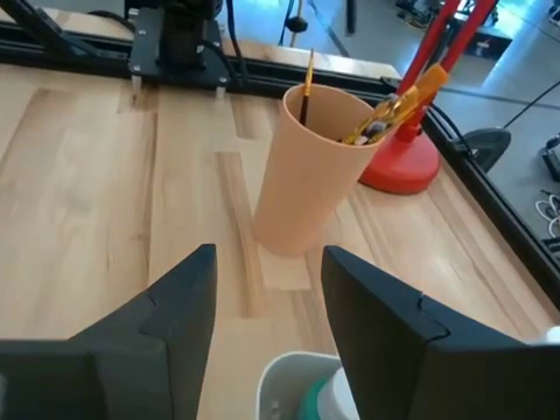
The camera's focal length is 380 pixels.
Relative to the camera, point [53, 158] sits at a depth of 34 centimetres.
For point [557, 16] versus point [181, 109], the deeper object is point [557, 16].
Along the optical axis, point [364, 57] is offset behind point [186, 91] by 268 centimetres.
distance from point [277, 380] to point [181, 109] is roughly 36 centimetres
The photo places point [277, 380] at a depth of 19 centimetres.
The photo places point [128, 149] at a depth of 38 centimetres.
